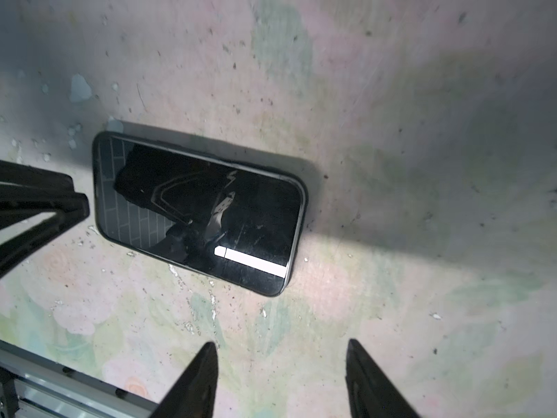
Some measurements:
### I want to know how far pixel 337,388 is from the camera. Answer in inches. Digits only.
6.5

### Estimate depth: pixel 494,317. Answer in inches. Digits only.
5.2

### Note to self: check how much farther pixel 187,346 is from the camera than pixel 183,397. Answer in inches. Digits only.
5.0

